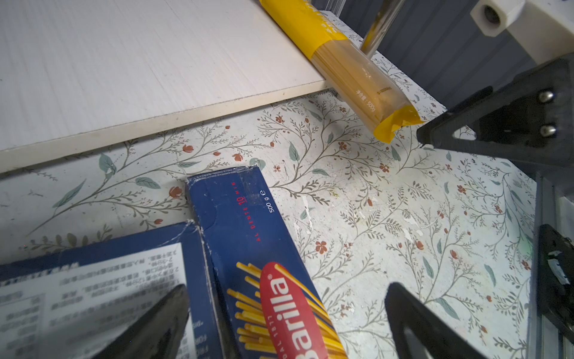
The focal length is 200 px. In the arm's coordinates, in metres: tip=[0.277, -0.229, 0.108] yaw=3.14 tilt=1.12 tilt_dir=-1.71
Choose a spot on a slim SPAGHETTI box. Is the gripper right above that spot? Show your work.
Slim SPAGHETTI box: at (242, 217)
Going straight down, the gripper lands at: (262, 309)
Offset right in the image ≈ -0.021 m
Offset up in the image ≈ 0.060 m
Image right, in the arm's axes = (cos(yaw), sin(yaw)) = (cos(3.14), sin(3.14)) = (-1.000, 0.002)
Image up, in the arm's axes = (-sin(yaw), cos(yaw)) = (-0.002, -1.000)
Move = offset right · image right + offset up · image up = -0.021 · (-1.000, 0.002) + 0.060 · (-0.002, -1.000) = (0.021, -0.060) m
Target = tip + move = (0.277, -0.229) + (0.021, -0.060) = (0.298, -0.289) m
Length of the move = √(0.021² + (-0.060)²) = 0.064 m
Lined up (within 0.02 m)? 0.064 ≥ 0.02, so no
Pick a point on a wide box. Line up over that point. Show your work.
Wide box: at (93, 280)
Going straight down, the gripper lands at: (262, 309)
Offset right in the image ≈ -0.087 m
Offset up in the image ≈ 0.006 m
Image right, in the arm's axes = (cos(yaw), sin(yaw)) = (cos(3.14), sin(3.14)) = (-1.000, 0.002)
Image up, in the arm's axes = (-sin(yaw), cos(yaw)) = (-0.002, -1.000)
Move = offset right · image right + offset up · image up = -0.087 · (-1.000, 0.002) + 0.006 · (-0.002, -1.000) = (0.087, -0.006) m
Target = tip + move = (0.277, -0.229) + (0.087, -0.006) = (0.364, -0.235) m
Length of the move = √(0.087² + (-0.006)²) = 0.087 m
Lined up already (within 0.02 m)? 0.087 ≥ 0.02, so no
